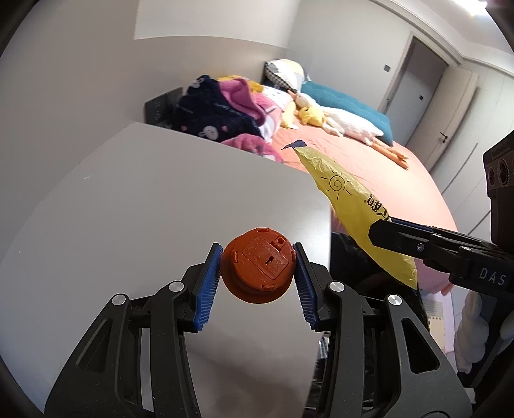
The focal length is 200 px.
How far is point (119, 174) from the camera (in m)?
0.283
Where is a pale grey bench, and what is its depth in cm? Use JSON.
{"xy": [145, 209], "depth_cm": 25.3}
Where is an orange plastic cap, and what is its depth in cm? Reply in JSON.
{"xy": [259, 268], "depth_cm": 9.6}
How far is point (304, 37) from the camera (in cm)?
187.8
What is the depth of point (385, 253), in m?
0.116
